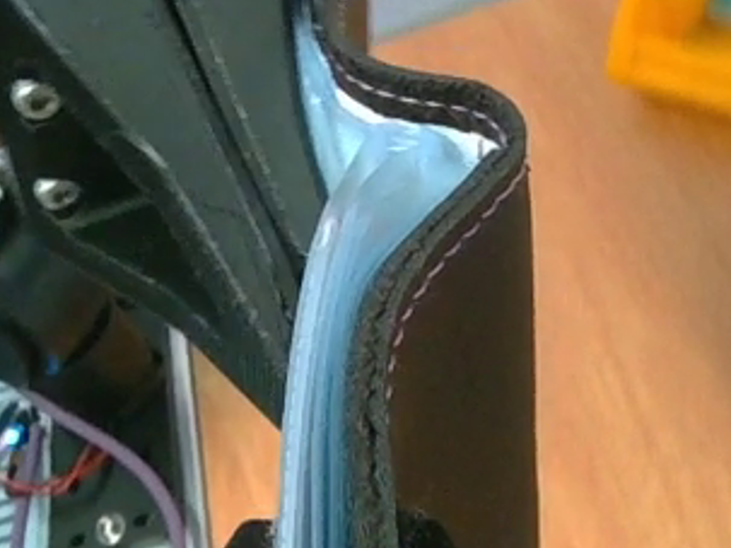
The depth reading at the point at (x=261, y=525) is 0.088 m.
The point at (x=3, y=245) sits 0.415 m from the camera.
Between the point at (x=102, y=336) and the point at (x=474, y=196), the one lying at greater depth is the point at (x=102, y=336).
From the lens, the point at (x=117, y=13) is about 0.123 m away.
